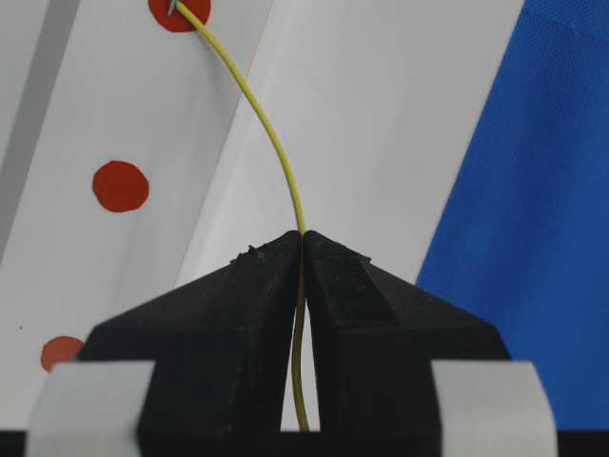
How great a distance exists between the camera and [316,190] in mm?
217

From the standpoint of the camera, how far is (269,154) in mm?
213

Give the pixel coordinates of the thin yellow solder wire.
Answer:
(275, 143)

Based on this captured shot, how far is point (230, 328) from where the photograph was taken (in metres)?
0.076

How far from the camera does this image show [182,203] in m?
0.198

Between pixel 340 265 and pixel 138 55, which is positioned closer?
pixel 340 265

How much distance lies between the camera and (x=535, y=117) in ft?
0.778

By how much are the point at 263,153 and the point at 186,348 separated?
0.481 feet

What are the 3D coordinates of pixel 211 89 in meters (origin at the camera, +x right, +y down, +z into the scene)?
(-0.026, -0.043, 0.192)

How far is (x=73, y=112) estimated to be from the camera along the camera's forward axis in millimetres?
188

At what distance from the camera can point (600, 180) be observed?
24.5 cm

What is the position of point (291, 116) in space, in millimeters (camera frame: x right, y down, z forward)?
(-1, -37, 210)

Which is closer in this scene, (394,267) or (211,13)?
(211,13)

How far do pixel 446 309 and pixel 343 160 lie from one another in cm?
13.3

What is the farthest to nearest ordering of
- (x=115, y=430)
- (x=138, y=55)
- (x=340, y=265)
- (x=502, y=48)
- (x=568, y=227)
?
(x=568, y=227) → (x=502, y=48) → (x=138, y=55) → (x=340, y=265) → (x=115, y=430)

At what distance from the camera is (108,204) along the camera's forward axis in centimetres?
19.4

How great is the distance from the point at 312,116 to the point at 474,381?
15.4cm

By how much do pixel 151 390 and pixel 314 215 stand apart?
0.157 meters
